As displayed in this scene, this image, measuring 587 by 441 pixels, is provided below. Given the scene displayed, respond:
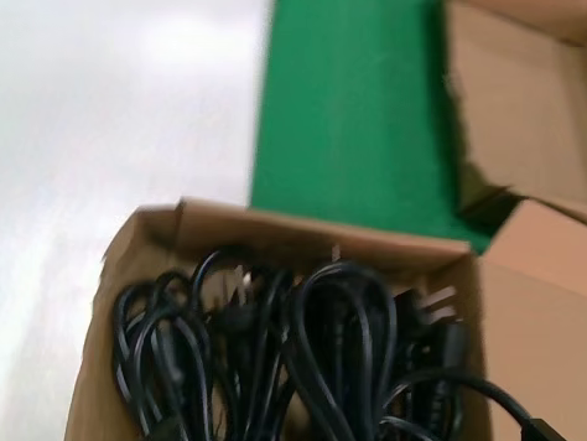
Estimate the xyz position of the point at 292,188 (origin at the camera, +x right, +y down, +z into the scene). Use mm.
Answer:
(0, -22, 340)

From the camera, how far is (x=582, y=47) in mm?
506

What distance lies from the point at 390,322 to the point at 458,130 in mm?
187

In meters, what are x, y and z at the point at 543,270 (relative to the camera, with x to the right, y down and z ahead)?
(0.174, 0.035, 0.328)

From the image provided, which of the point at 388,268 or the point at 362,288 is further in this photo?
the point at 388,268

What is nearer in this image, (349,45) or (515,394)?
(515,394)

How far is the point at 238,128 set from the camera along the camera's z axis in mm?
347

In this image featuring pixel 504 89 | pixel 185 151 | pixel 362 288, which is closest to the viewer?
pixel 362 288

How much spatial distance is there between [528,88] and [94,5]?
1.262 feet

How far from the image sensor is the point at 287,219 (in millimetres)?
266

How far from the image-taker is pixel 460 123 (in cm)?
36.7

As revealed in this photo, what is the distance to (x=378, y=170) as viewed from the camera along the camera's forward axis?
0.369 m

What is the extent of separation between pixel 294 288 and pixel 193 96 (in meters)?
0.171

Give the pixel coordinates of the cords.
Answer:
(289, 362)

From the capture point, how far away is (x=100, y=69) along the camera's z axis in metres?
0.332

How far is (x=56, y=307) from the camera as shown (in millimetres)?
269

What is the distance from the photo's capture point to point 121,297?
0.247 meters

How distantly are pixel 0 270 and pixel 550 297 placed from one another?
0.345m
